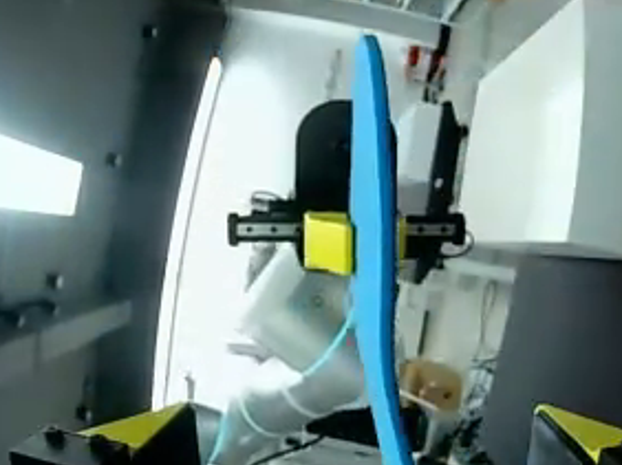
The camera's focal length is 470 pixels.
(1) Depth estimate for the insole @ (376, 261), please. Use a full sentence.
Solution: The insole @ (376, 261) has a depth from the camera of 15.5 cm.
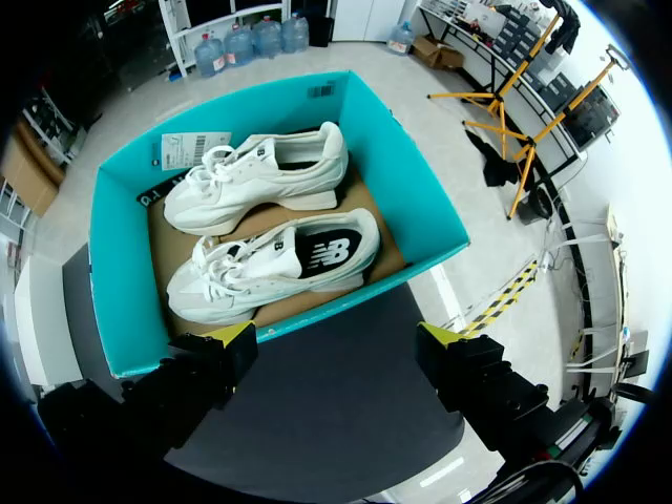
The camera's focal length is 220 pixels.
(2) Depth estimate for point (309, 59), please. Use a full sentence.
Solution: Point (309, 59) has a depth from the camera of 157.9 cm.
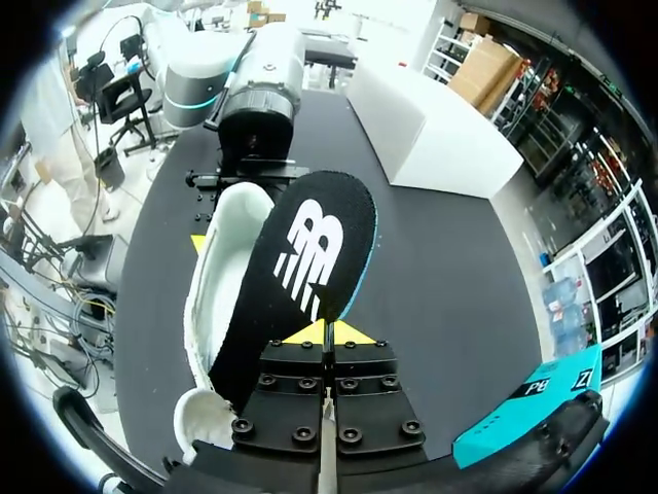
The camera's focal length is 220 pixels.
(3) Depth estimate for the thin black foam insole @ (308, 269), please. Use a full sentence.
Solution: The thin black foam insole @ (308, 269) has a depth from the camera of 11.3 cm.
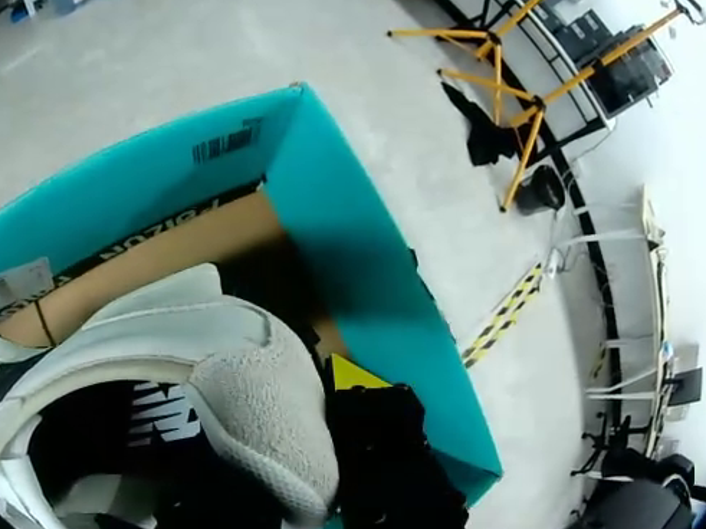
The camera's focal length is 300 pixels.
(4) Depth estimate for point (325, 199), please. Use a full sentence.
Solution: Point (325, 199) has a depth from the camera of 18.2 cm.
